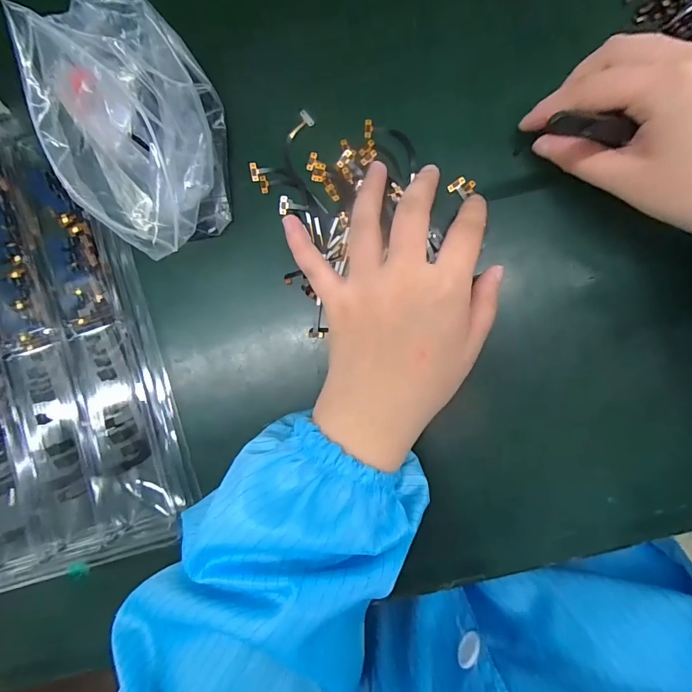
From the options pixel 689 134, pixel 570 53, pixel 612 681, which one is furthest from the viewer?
pixel 570 53

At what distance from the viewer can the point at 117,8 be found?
0.200 m

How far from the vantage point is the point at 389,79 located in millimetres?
255

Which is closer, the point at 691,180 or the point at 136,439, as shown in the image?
the point at 691,180

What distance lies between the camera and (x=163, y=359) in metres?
0.258

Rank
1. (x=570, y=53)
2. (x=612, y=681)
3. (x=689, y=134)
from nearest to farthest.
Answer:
(x=689, y=134) → (x=612, y=681) → (x=570, y=53)

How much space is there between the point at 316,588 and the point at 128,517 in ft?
0.476

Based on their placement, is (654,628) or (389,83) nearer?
(654,628)

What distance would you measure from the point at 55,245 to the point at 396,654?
326 mm

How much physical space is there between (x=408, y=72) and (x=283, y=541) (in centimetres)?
27.0

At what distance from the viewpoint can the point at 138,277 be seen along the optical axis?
254mm

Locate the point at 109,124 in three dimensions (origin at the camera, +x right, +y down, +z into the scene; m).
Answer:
(-0.130, -0.122, 0.227)

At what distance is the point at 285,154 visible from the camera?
0.839ft

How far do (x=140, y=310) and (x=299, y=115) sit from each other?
0.154 meters

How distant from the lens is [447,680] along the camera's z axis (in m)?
0.241

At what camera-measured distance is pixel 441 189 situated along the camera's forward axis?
24.7 cm

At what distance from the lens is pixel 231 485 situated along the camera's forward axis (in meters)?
0.195

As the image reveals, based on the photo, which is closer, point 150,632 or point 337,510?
point 337,510

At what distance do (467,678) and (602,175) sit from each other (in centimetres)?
28.3

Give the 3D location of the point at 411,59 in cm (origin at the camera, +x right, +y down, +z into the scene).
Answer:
(4.1, -17.8, 25.4)

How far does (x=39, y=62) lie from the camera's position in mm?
210

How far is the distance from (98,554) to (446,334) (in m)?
0.232

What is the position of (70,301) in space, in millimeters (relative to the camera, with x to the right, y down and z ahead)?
(-168, -28, 254)
